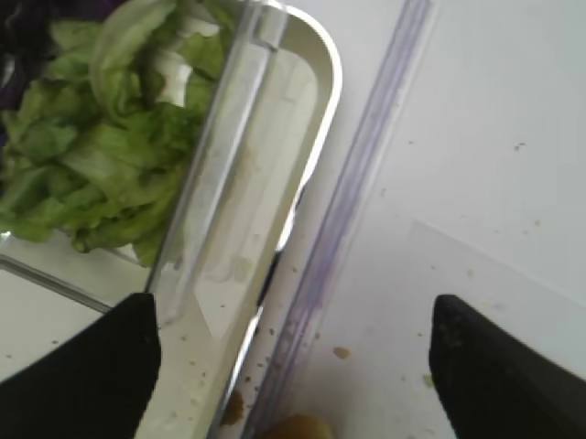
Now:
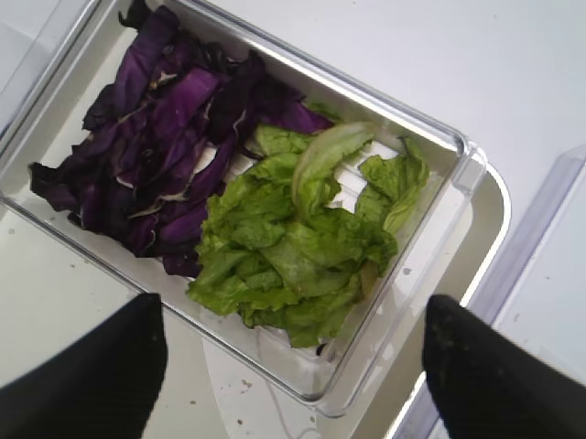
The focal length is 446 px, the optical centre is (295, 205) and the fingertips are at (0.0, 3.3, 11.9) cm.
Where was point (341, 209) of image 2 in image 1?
[163, 104]
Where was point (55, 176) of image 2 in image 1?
out of view
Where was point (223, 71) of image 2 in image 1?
out of view
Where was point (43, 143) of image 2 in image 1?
out of view
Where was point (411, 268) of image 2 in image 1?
[219, 149]
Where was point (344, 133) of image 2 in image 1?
[137, 8]
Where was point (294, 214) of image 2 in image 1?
[100, 115]
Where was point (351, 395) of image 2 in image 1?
[177, 299]
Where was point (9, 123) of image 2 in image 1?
out of view
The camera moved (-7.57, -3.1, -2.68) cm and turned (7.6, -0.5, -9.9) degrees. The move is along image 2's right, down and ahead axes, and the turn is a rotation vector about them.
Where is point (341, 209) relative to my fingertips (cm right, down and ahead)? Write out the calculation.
In image 1: (163, 104)
Lens distortion: small
With the camera's turn undone = (163, 104) rotated by (-7.6, 0.5, 9.9) degrees = (184, 144)
Shift in x = 184 − 341 = -157 px
Pixels from centre = 184 − 295 = -111 px
Depth = (focal length × move right − pixels from centre × move ahead) / shift = (446 × (-7.57) − (-111) × (-2.68)) / (-157) = (-3376.22 − 297.48) / (-157) = -3673.7 / (-157) = 23.4 cm
Right of the camera = (x − centre x) × depth / focal length = (341 − 295) × 23.4 / 446 = 2.4 cm
Down from the camera = (y − centre y) × depth / focal length = (209 − 205) × 23.4 / 446 = 0.2 cm
From the fingertips = (right, down, depth) − fingertips = (2.4, 0.2, 23.4) − (0.0, 3.3, 11.9) = (2.4, -3.1, 11.5) cm
Between the fingers? no
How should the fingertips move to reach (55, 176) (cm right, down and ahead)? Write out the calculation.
In image 1: out of view, so can't triangulate
Depth ≈ 24.1 cm
Right of the camera ≈ -12.8 cm
Down from the camera ≈ -1.6 cm
From the fingertips = (right, down, depth) − fingertips = (-12.8, -1.6, 24.1) − (0.0, 3.3, 11.9) = (-12.8, -4.9, 12.2) cm
Between the fingers? no
